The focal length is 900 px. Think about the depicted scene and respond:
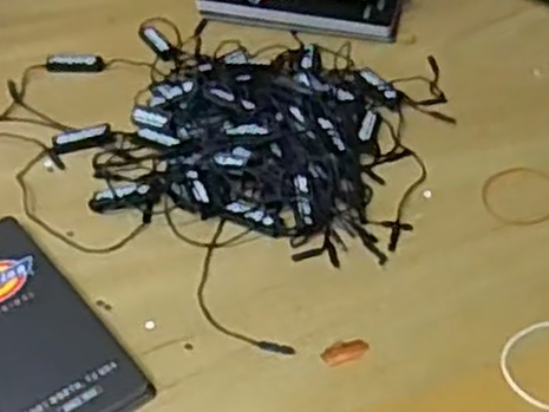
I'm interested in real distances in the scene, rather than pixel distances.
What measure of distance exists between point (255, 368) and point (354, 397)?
1.55 inches

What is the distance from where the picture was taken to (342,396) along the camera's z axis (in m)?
0.334

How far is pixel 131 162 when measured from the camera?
0.421 m

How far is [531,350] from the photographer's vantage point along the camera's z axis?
346 mm

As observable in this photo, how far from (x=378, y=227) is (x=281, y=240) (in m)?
0.043

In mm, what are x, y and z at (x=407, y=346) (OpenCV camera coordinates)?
(52, 55, 350)

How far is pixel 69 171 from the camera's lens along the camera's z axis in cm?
42.0

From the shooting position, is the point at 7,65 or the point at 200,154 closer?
the point at 200,154

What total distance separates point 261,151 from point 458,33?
0.155 m

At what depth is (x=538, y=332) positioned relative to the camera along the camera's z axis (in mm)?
351

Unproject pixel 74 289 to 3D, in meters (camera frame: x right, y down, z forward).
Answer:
(-0.080, 0.034, 0.370)

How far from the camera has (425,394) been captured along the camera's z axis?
1.096ft

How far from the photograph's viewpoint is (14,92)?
46.2cm

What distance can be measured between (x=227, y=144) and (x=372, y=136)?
0.231 ft

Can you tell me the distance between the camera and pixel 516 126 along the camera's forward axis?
44.0 cm

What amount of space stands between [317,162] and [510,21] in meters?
0.173

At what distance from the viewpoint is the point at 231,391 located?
1.105 feet

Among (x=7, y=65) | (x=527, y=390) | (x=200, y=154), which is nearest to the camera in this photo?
(x=527, y=390)

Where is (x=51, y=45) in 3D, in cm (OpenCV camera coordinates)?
(-11.8, -8.5, 49.0)

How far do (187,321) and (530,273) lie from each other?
14.5cm

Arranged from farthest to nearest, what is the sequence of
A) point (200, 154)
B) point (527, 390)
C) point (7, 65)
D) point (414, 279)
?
point (7, 65)
point (200, 154)
point (414, 279)
point (527, 390)
